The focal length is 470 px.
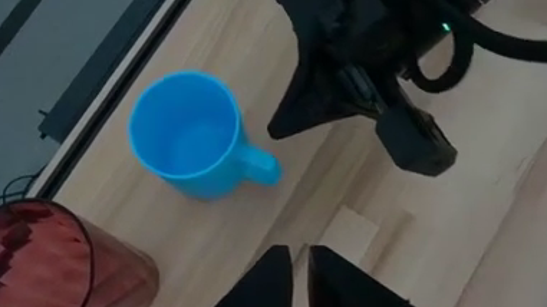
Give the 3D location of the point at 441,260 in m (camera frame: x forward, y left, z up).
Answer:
(0.435, -0.158, -0.101)

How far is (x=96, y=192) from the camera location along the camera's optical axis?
43.7 cm

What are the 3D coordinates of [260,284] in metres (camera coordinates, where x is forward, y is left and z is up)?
(0.081, 0.002, -0.023)

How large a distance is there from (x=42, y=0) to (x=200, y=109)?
4.544ft

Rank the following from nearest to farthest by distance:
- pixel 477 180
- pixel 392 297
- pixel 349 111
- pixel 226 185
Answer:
1. pixel 392 297
2. pixel 349 111
3. pixel 226 185
4. pixel 477 180

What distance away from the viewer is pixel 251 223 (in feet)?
1.37

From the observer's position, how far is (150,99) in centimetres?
36.1

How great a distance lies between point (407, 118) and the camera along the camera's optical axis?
0.26m

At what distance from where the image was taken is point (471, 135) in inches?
18.43

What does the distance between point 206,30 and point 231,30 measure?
27 mm

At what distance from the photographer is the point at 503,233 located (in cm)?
43.7

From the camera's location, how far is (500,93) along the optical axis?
0.48 m

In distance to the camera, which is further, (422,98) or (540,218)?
(422,98)

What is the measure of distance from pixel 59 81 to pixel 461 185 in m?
1.31

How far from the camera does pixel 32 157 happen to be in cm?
137.3

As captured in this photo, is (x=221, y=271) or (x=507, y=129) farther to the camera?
(x=507, y=129)

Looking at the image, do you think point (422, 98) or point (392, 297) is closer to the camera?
point (392, 297)

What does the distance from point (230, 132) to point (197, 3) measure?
0.16m

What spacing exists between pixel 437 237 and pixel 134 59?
361mm

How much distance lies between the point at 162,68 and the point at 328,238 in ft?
0.77

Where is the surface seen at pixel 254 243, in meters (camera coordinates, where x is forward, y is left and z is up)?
(0.411, 0.017, -0.080)

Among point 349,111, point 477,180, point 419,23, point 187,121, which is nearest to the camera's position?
point 419,23

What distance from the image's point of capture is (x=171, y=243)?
0.42 m
